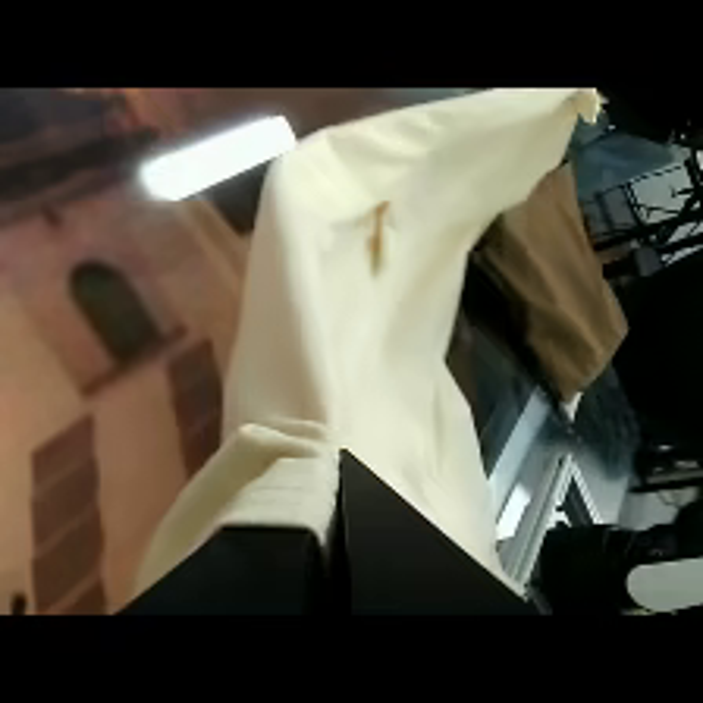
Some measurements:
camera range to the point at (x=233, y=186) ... 62 cm
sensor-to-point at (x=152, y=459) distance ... 49 cm
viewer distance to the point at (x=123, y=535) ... 46 cm
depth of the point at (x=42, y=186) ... 48 cm
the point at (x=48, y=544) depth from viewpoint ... 42 cm
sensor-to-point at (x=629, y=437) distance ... 124 cm
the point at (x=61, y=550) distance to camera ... 43 cm
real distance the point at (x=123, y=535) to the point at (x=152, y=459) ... 5 cm
